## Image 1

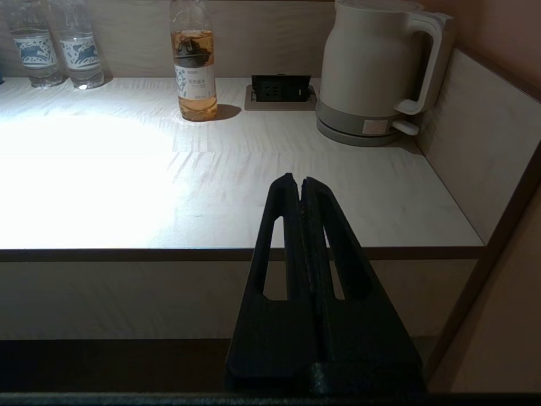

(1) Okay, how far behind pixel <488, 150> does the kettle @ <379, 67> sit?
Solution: ~10.2 centimetres
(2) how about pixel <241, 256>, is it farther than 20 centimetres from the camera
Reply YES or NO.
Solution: YES
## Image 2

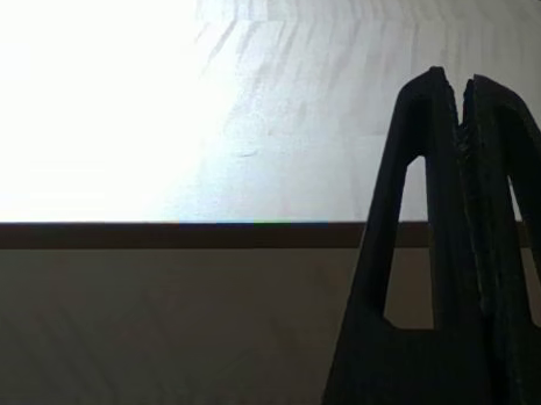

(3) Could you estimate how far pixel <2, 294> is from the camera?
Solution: ~43.6 centimetres
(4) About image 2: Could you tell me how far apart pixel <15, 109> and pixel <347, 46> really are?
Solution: ~20.6 centimetres
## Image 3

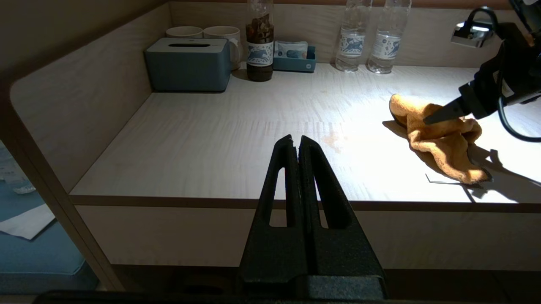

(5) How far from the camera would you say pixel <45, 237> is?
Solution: ~58.0 centimetres
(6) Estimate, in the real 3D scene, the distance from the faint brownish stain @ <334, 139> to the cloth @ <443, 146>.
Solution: ~16.5 centimetres
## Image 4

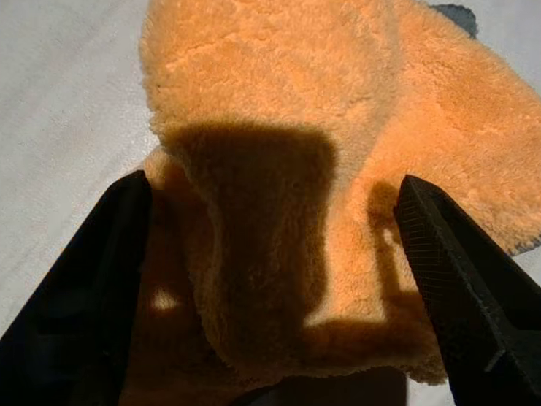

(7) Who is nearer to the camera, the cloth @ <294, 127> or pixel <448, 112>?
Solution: the cloth @ <294, 127>
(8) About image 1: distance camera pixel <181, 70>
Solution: ~57.2 centimetres
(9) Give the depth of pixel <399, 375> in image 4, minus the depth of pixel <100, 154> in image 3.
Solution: -25.5 centimetres
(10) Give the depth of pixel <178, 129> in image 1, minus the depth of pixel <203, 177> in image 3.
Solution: 20.0 centimetres
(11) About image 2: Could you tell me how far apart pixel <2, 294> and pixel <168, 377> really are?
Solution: ~10.6 centimetres
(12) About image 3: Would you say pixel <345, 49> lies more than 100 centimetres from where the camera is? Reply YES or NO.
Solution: NO
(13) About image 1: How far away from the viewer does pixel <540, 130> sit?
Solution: ~31.6 centimetres
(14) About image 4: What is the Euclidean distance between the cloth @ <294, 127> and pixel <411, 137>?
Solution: ~4.3 centimetres
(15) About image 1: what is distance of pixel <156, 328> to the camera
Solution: ~45.4 centimetres
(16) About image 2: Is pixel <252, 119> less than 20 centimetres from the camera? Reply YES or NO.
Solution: NO
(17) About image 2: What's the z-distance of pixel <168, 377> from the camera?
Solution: ~47.6 centimetres
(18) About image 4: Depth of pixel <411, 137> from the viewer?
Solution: ~14.2 centimetres
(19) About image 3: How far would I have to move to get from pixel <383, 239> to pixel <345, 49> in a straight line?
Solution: ~49.6 centimetres
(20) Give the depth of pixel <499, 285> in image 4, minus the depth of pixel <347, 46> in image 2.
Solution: -40.9 centimetres
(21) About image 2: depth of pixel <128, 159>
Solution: ~43.4 centimetres
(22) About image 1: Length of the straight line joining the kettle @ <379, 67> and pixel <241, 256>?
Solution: ~31.2 centimetres
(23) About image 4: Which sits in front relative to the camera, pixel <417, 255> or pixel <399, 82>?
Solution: pixel <417, 255>
